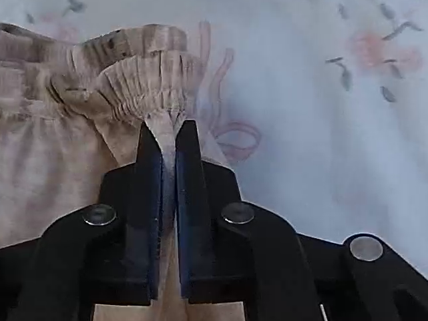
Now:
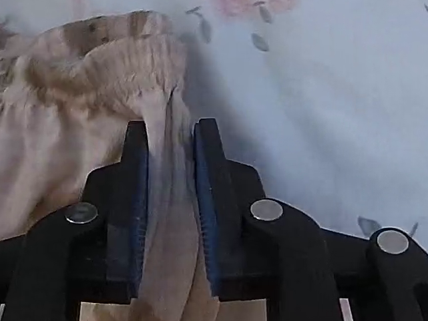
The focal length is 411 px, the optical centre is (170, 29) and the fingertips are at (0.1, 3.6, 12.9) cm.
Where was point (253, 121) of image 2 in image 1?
[381, 162]
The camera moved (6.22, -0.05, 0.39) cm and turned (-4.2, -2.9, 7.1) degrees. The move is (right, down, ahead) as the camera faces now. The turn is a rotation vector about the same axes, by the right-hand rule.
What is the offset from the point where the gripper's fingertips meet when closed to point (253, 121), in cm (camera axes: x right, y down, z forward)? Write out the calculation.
Same point in image 1: (381, 162)
Lens distortion: too large to triangulate
Depth ≈ 12.4 cm
Right of the camera = (x - centre x) · depth / focal length = (253 - 170) · 12.4 / 411 = 2.5 cm
Down from the camera = (y - centre y) · depth / focal length = (121 - 29) · 12.4 / 411 = 2.8 cm
Offset = (right, down, depth) - fingertips = (2.5, 2.8, 12.4) - (0.1, 3.6, 12.9) = (2.4, -0.8, -0.5) cm
Would the fingertips close on that exact spot? maybe
